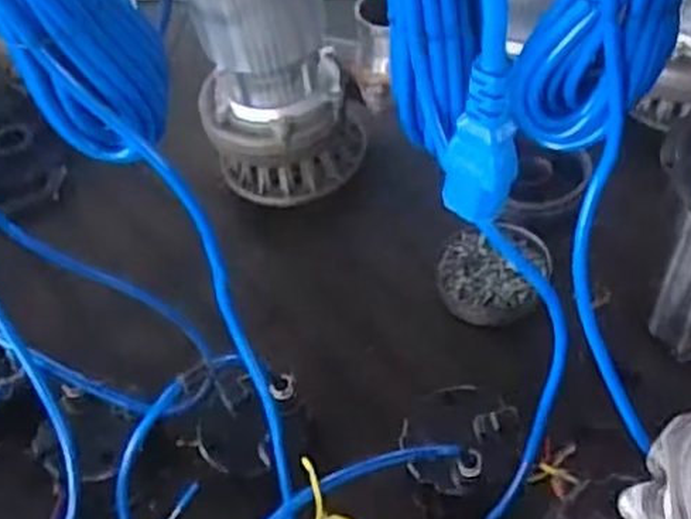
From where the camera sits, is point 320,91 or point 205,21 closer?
point 205,21

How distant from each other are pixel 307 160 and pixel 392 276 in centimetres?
15.6

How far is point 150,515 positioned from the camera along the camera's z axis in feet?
2.337

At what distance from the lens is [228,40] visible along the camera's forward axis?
792 mm

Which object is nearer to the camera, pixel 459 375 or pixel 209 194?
pixel 459 375

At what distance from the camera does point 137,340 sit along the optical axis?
2.767 ft

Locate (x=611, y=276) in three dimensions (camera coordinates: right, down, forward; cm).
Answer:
(26.0, 1.7, 84.2)

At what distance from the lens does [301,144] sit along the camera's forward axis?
887mm

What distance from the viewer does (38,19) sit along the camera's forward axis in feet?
1.395

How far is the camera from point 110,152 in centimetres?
49.5

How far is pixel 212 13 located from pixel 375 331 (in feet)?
1.041

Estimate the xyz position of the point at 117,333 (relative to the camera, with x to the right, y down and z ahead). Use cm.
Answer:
(-21.6, 7.0, 84.4)

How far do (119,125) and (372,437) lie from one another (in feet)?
1.179

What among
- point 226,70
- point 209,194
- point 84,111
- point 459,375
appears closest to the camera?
point 84,111

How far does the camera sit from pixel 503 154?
29.8 centimetres

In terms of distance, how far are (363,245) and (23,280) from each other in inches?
13.14

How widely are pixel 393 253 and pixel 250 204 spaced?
174 mm

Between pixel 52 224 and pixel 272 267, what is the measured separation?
234 millimetres

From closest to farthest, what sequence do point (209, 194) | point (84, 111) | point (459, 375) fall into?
point (84, 111) → point (459, 375) → point (209, 194)

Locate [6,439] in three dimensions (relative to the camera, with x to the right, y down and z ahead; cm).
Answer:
(-28.7, 15.2, 75.7)

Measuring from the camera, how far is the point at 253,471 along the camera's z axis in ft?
2.183

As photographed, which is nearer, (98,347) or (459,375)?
(459,375)

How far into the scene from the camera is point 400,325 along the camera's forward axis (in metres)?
0.804
